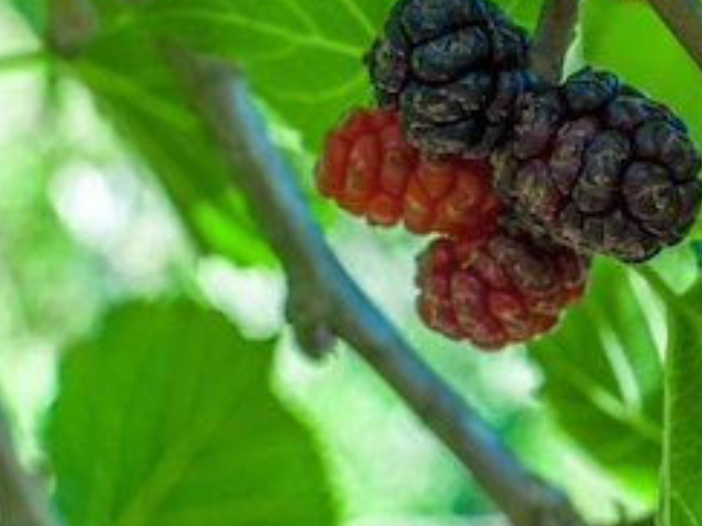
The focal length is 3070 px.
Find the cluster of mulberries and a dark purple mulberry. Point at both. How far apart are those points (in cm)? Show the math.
Cluster of mulberries: at (504, 166), depth ~ 30.6 cm
Dark purple mulberry: at (602, 169), depth ~ 29.1 cm
Gap across the image ~ 1.1 cm
Depth gap = 30.6 - 29.1 = 1.5 cm
Distance = sqrt(gap across the image**2 + depth gap**2) = sqrt(1.1**2 + 1.5**2) = 1.9 cm
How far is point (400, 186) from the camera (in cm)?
31.5
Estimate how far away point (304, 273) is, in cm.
39.2
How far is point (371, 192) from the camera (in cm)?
31.7
